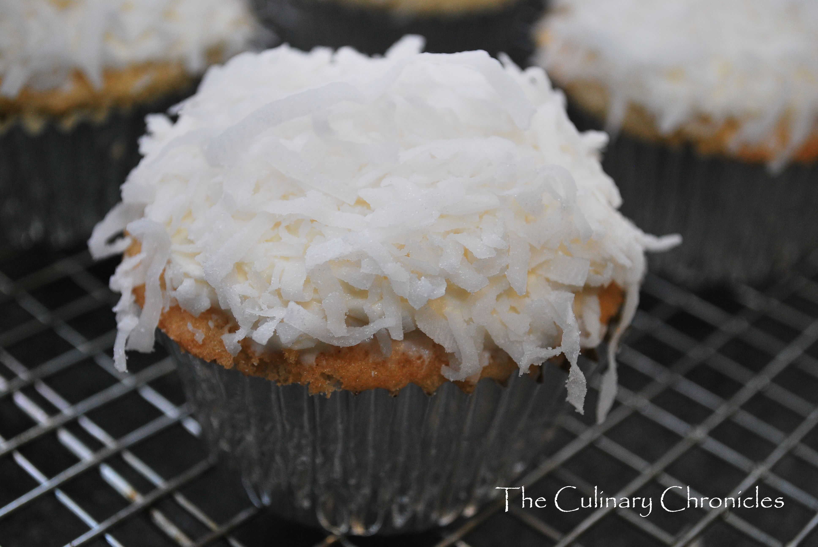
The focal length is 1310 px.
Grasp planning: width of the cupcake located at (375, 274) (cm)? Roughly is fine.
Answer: 8
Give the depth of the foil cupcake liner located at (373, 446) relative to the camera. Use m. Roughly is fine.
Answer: 0.21
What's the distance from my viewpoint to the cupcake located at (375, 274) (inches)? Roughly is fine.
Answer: 7
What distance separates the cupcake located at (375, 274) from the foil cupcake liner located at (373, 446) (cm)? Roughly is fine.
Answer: 3
